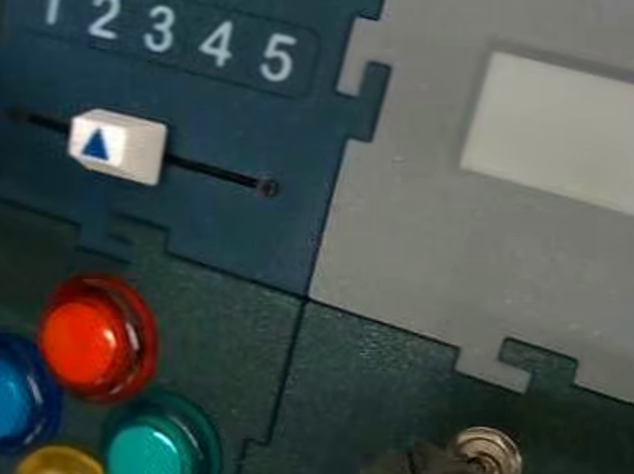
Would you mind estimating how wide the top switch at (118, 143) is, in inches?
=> roughly 0.5 in
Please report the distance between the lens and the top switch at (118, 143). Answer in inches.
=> roughly 6.1 in
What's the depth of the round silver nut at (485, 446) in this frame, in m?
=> roughly 0.159 m
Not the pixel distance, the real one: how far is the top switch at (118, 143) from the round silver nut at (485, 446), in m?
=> roughly 0.104 m
